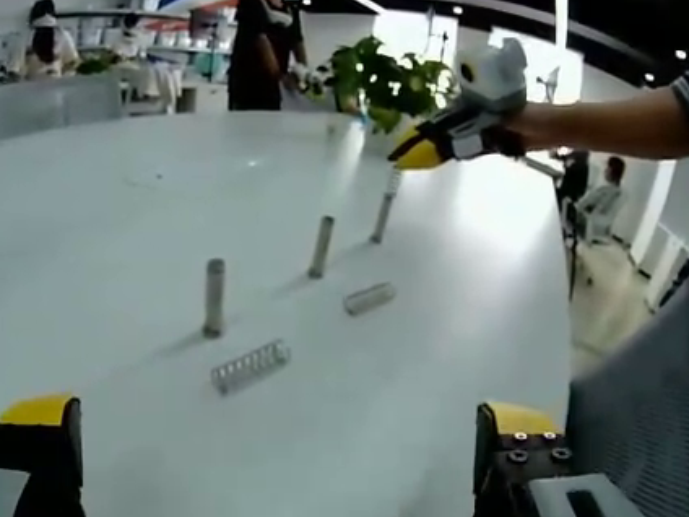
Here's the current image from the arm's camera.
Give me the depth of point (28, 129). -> 611 millimetres
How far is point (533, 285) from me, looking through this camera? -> 415 millimetres
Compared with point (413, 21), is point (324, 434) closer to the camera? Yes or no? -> Yes
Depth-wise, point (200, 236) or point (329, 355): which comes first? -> Point (329, 355)
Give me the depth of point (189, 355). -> 206 millimetres
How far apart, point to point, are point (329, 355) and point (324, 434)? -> 67 millimetres
